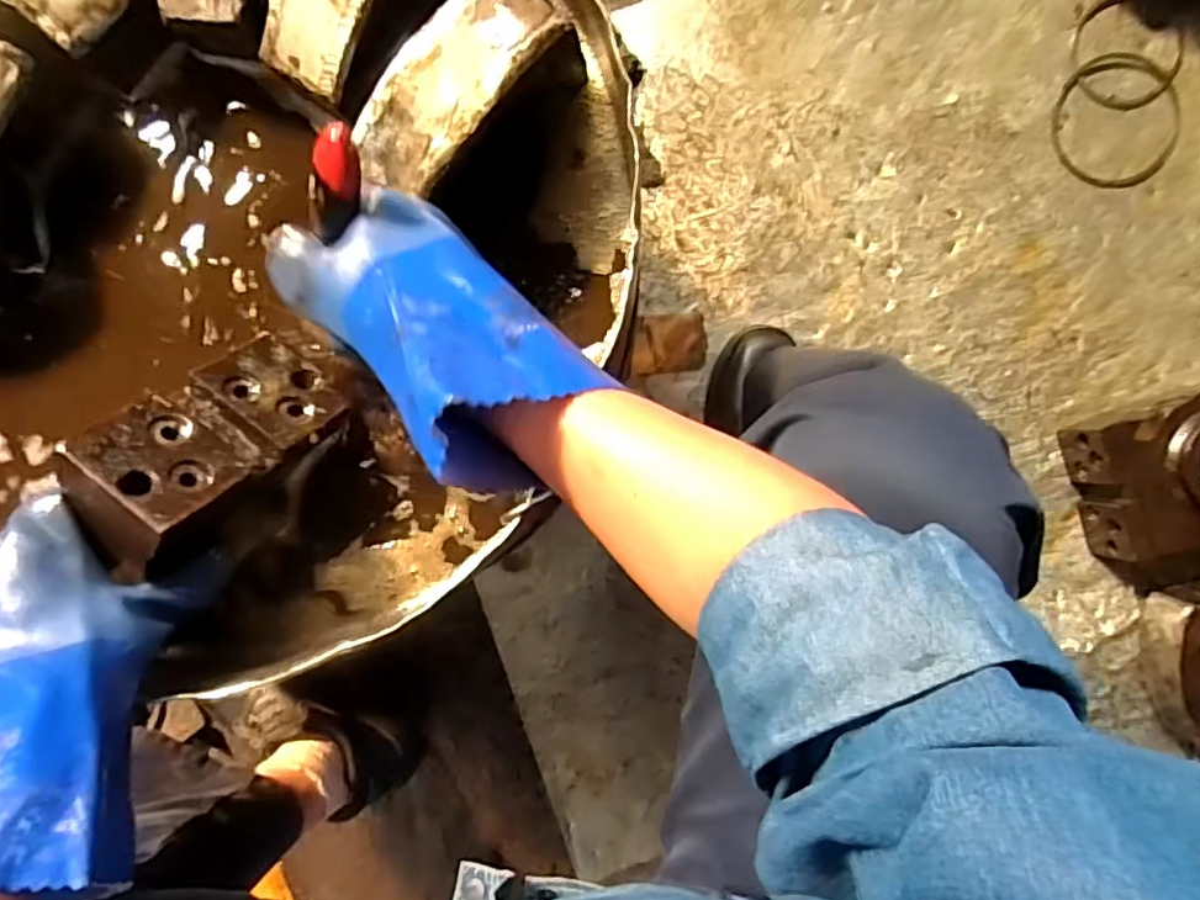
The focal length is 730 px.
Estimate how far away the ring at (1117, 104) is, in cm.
76.5
